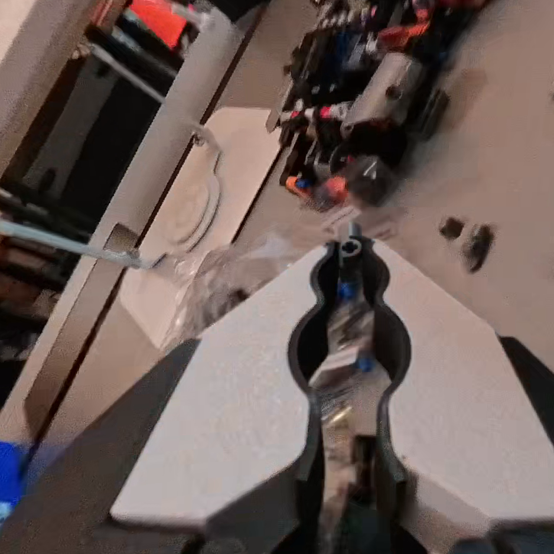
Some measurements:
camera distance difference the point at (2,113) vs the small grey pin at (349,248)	19.4 cm
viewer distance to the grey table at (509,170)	21.9 cm
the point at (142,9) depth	324.6 cm
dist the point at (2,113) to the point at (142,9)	336.8 cm
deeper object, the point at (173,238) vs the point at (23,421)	the point at (23,421)
